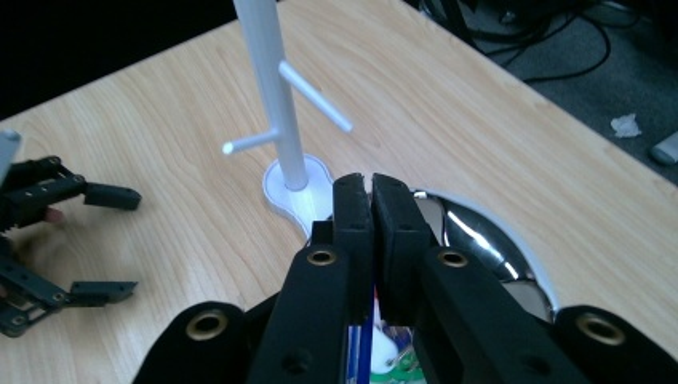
the post at [275, 103] z distance from camera: 21.1 cm
depth separation the surface at [571, 348] to the surface at [247, 202]: 25.3 cm
line length the surface at [279, 172] to the surface at [558, 170]: 24.8 cm
lens-to-surface at [509, 136] distance: 32.9 cm
